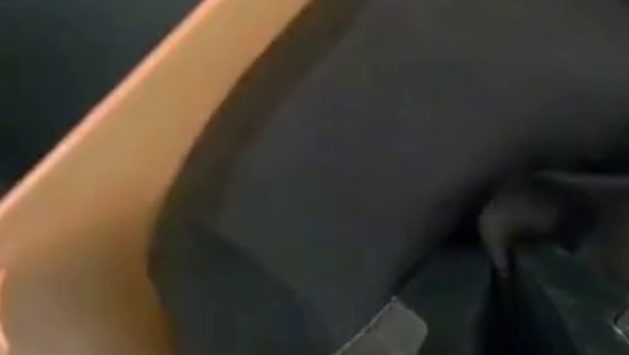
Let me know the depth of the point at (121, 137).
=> 12 cm
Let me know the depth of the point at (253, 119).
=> 13 cm
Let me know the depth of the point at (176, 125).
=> 13 cm
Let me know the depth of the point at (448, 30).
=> 11 cm
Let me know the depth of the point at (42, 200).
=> 12 cm
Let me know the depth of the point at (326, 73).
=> 13 cm
